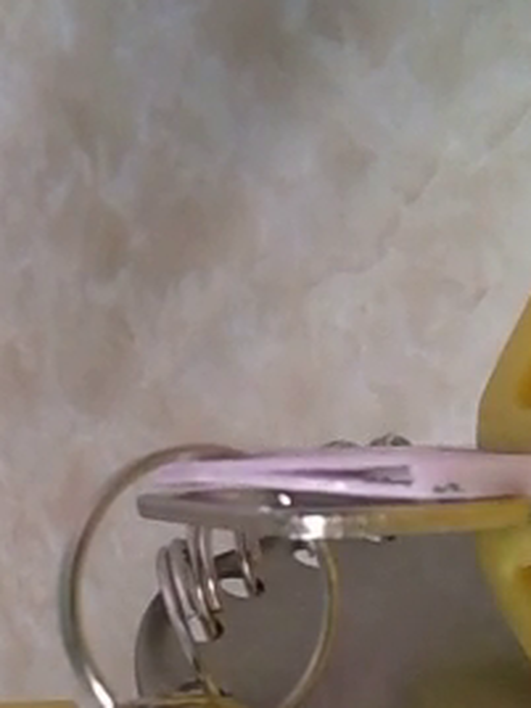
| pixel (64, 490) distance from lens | 57.3 cm |
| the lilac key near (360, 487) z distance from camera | 7.4 cm |
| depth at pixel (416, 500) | 7.3 cm |
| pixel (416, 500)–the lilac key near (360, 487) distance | 0.4 cm |
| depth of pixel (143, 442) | 52.0 cm |
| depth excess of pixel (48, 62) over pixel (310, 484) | 44.1 cm |
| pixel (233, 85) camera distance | 44.2 cm |
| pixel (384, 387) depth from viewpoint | 41.7 cm |
